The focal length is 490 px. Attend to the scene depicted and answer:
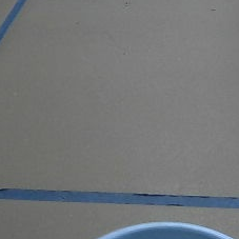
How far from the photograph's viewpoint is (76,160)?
0.366 metres

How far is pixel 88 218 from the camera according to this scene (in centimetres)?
31.7

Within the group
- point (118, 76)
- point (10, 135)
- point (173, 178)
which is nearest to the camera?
point (173, 178)

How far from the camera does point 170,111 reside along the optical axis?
0.414 m

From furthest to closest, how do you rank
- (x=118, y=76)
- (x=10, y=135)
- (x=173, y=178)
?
(x=118, y=76), (x=10, y=135), (x=173, y=178)

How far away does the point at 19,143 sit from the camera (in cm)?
38.5

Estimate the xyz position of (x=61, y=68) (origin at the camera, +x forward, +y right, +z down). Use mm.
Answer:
(478, -54, -48)

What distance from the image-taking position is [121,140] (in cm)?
38.4

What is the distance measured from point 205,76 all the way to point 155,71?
4.8 cm

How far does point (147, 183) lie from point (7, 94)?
0.168m

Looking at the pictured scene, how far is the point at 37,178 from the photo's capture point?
13.81 inches

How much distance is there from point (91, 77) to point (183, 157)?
13.9 centimetres

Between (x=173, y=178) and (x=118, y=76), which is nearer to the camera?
(x=173, y=178)

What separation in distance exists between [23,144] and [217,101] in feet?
0.551

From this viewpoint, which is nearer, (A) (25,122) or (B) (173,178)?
(B) (173,178)

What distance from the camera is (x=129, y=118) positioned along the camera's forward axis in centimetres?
40.7

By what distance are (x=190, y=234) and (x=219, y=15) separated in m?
0.438

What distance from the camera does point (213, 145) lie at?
374 millimetres

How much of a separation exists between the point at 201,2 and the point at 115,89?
0.214m

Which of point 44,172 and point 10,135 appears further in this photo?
point 10,135

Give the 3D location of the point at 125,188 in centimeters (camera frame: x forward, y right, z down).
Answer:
(33.9, 0.4, 4.9)

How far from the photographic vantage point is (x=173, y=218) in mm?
314

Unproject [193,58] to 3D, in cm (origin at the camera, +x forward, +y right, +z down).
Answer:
(48.7, 7.3, -6.0)
